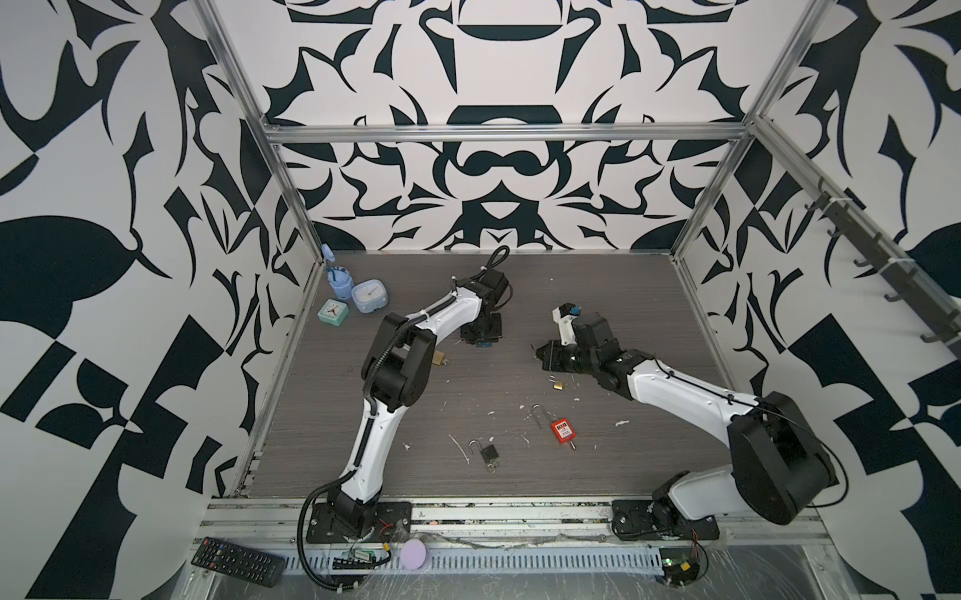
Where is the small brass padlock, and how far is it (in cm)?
(557, 384), 94.0 cm
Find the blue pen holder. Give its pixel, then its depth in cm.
(341, 282), 106.5 cm
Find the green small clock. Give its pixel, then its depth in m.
(332, 311), 1.060 m
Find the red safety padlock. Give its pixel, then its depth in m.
(561, 428), 0.861 m
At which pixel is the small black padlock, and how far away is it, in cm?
(489, 454), 84.0 cm
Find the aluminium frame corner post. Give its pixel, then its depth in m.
(311, 235), 1.195 m
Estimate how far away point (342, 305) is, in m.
1.07
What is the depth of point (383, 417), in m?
0.60
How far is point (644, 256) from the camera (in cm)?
128.8
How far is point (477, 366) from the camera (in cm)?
98.7
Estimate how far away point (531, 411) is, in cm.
90.8
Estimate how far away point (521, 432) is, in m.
0.87
